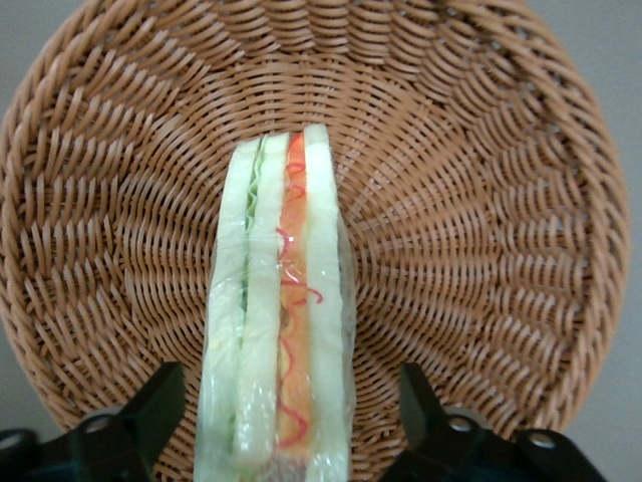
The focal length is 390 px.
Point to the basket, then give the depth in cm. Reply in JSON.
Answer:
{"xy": [480, 201], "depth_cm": 20.7}

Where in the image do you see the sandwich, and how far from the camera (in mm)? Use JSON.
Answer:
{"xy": [280, 310], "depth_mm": 138}

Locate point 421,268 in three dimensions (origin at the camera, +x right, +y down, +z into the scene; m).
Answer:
(0.054, 0.012, 0.213)

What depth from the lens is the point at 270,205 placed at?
0.16 metres

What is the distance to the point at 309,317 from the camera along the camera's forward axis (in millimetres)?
137

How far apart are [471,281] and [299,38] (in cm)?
15.5

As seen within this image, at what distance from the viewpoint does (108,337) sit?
0.22 metres

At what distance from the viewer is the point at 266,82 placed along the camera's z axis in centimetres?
20.2

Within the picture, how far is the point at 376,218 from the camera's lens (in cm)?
20.9

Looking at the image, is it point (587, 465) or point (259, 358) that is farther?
point (259, 358)

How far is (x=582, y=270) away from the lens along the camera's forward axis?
0.565ft

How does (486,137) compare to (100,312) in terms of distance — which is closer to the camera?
(486,137)

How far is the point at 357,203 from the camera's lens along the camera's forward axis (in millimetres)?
209

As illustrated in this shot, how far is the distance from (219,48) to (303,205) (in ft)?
0.32

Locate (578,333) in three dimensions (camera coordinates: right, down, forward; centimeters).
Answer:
(11.6, 4.0, 17.6)

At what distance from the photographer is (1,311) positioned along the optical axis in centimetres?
19.0

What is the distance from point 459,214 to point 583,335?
0.08 metres

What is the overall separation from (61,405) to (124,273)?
0.07 m

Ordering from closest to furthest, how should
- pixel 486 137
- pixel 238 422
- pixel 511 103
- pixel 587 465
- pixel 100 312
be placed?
pixel 587 465 → pixel 238 422 → pixel 511 103 → pixel 486 137 → pixel 100 312
